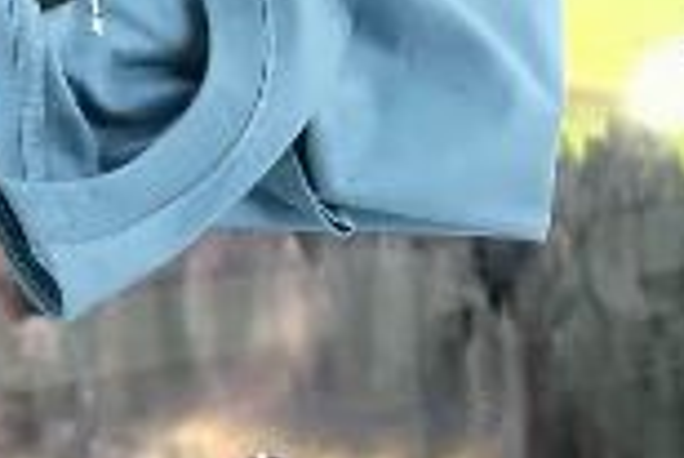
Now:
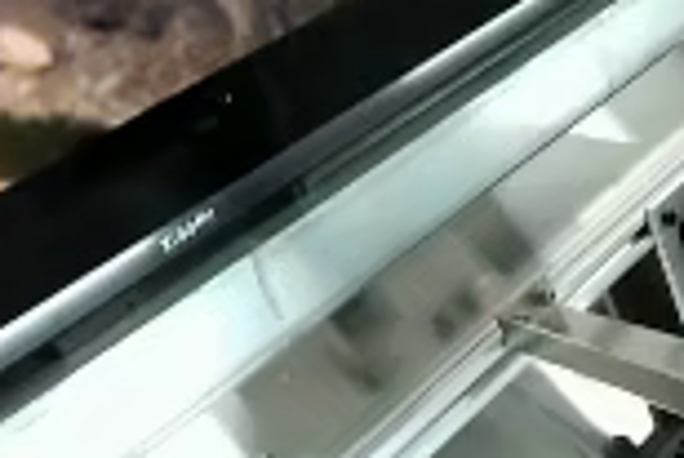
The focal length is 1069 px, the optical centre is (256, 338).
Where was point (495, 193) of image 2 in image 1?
out of view
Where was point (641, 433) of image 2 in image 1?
out of view
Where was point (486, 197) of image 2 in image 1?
out of view
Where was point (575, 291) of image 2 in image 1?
out of view
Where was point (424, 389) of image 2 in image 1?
out of view
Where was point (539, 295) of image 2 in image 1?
out of view
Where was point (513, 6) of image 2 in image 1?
out of view
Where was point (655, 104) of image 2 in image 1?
out of view
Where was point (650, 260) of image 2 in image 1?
out of view
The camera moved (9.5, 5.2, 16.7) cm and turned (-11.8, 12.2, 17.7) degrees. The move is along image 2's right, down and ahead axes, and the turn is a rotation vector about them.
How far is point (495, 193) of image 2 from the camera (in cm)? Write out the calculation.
Match in image 1: out of view, so can't triangulate
Depth by eye: about 51.9 cm
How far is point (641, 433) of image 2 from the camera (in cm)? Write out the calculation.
Match in image 1: out of view, so can't triangulate
Depth by eye: about 58.4 cm
